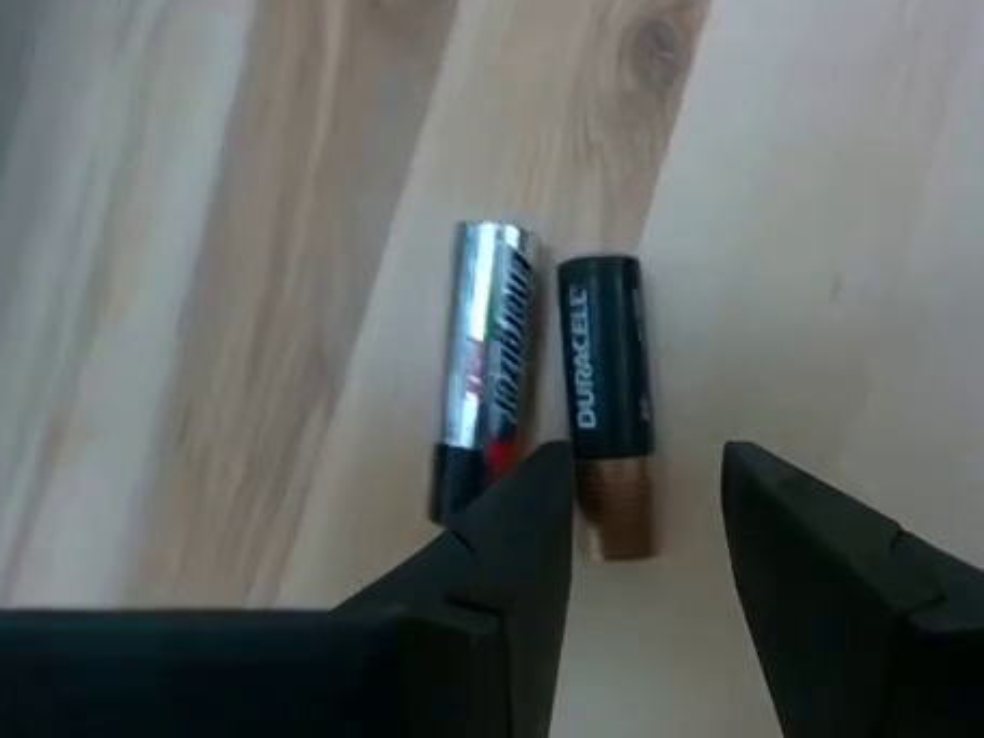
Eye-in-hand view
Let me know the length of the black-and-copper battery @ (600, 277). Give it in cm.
4.8

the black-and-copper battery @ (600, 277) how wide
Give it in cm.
1.3

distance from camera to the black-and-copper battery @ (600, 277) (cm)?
11.1

